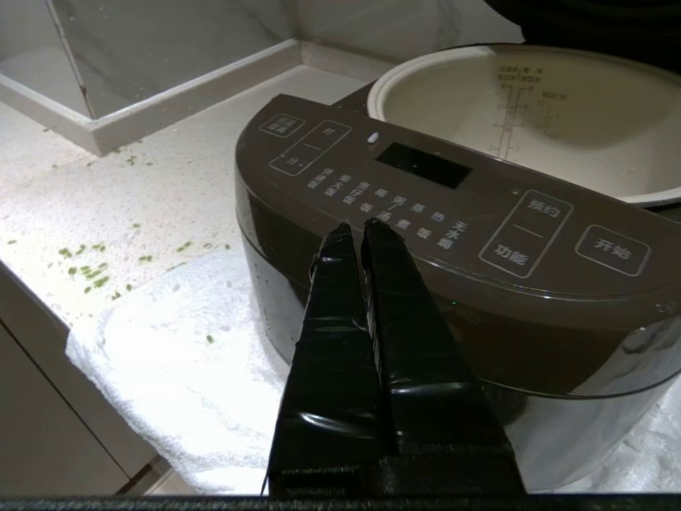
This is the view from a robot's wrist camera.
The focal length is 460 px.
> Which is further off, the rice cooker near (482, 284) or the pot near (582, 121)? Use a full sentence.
Comparing how far the rice cooker near (482, 284) and the pot near (582, 121) are from the camera, the farther is the pot.
